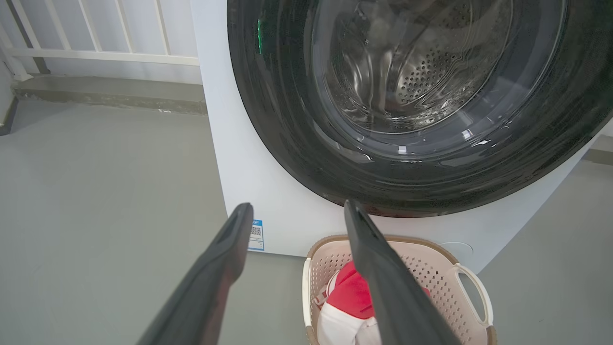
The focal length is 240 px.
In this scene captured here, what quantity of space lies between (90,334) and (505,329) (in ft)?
2.417

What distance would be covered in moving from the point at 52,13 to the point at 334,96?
132.8 cm

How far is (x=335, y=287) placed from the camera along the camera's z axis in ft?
1.162

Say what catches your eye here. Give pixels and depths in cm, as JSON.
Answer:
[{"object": "perforated steel drum", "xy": [422, 76], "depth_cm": 31.3}, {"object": "washing machine", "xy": [248, 157], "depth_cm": 37.1}]

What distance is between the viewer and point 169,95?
0.934 metres

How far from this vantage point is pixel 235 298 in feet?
1.473

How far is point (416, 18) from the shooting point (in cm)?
27.1

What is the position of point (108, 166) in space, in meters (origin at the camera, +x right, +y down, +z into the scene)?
(-0.583, -0.017, 0.678)

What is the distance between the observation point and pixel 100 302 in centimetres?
41.0

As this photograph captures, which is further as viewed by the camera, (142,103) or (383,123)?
(142,103)

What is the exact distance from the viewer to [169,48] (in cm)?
91.6

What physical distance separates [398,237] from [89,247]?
0.634 m

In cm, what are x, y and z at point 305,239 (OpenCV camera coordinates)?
(-0.3, 13.9, 49.2)

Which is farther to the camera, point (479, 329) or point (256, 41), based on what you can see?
point (479, 329)

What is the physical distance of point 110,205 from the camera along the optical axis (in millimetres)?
574

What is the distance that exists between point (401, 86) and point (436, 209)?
7.70 inches

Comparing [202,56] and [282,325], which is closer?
[202,56]

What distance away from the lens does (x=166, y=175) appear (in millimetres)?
684
